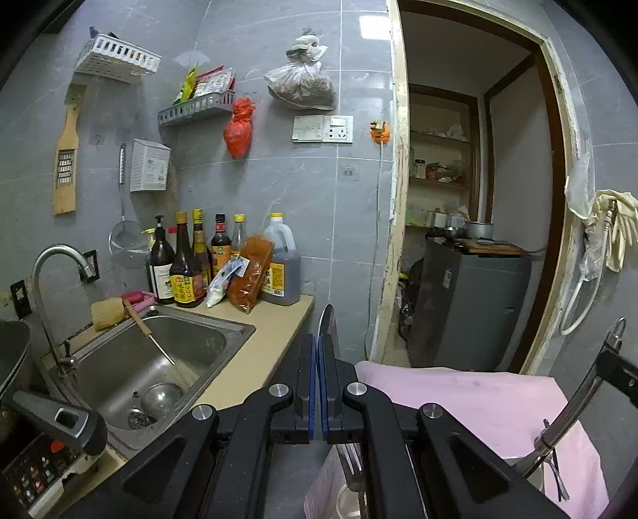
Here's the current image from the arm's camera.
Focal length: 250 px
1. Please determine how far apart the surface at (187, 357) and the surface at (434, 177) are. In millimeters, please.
1960
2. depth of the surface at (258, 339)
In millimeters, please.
511
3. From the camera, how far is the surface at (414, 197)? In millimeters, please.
1792
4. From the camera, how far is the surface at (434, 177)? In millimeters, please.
1657
